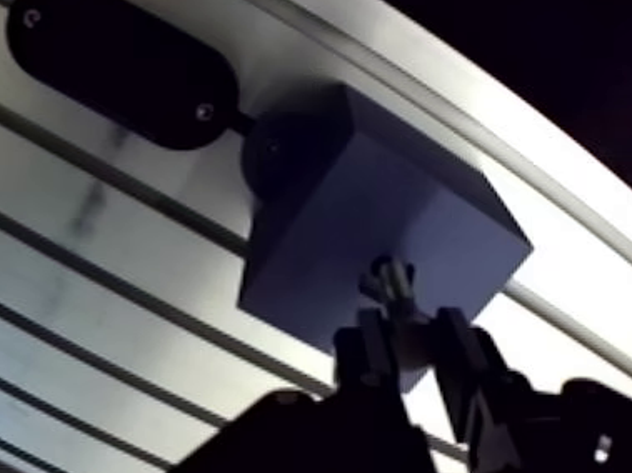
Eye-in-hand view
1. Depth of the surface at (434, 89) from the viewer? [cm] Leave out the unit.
25.5
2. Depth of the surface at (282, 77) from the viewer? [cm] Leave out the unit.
25.4
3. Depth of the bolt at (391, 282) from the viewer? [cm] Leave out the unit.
19.6
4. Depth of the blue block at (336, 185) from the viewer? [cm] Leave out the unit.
19.8
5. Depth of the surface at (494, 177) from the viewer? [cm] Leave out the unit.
27.2
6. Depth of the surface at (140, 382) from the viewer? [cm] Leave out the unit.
32.7
